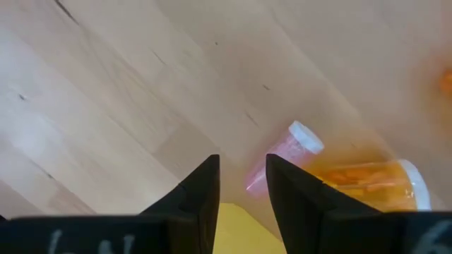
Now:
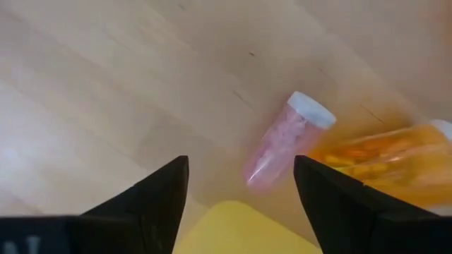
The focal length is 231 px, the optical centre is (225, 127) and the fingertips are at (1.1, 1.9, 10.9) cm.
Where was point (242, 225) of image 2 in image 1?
[236, 225]
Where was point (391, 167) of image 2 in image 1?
[366, 193]
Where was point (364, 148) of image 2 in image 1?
[345, 174]
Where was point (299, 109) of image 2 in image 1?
[296, 135]
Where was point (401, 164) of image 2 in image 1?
[374, 191]
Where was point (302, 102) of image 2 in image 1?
[299, 130]
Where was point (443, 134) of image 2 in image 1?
[405, 171]
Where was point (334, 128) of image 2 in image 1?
[322, 154]
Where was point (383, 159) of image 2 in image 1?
[360, 185]
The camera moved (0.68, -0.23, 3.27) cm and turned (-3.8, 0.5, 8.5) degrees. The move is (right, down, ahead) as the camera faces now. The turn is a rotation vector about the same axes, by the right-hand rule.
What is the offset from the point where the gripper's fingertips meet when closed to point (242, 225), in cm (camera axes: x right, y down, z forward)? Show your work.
Match in image 1: (236, 225)
Lens distortion: small
Corrected for the turn = (236, 225) rotated by (3.8, -0.5, -8.5) degrees = (247, 205)
Parallax in y = 205 - 225 = -20 px
Pixels from centre = 205 - 127 = 78 px
Depth = (focal length × move down - pixels from centre × move ahead) / parallax = (231 × (-0.23) - 78 × 3.27) / (-20) = (-53.13 - 255.06) / (-20) = -308.19 / (-20) = 15.4 cm
Right of the camera = (x - centre x) × depth / focal length = (242 - 225) × 15.4 / 231 = 1.1 cm
Down from the camera = (y - centre y) × depth / focal length = (225 - 127) × 15.4 / 231 = 6.5 cm
From the fingertips = (right, down, depth) - fingertips = (1.1, 6.5, 15.4) - (1.1, 1.9, 10.9) = (0.0, 4.6, 4.5) cm
If I closed now, would that point be between the fingertips? no
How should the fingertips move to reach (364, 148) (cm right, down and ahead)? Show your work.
Match in image 1: (345, 174)
Lens distortion: small
Corrected for the turn = (345, 174) rotated by (3.8, -0.5, -8.5) degrees = (346, 140)
Parallax in x = 346 - 364 = -18 px
Pixels from centre = 346 - 225 = 121 px
Depth = (focal length × move right - pixels from centre × move ahead) / parallax = (231 × 0.68 - 121 × 3.27) / (-18) = (157.08 - 395.67) / (-18) = -238.59 / (-18) = 13.3 cm
Right of the camera = (x - centre x) × depth / focal length = (364 - 225) × 13.3 / 231 = 8.0 cm
Down from the camera = (y - centre y) × depth / focal length = (148 - 127) × 13.3 / 231 = 1.2 cm
From the fingertips = (right, down, depth) - fingertips = (8.0, 1.2, 13.3) - (1.1, 1.9, 10.9) = (6.9, -0.7, 2.4) cm
If I closed now, would that point be between the fingertips? no
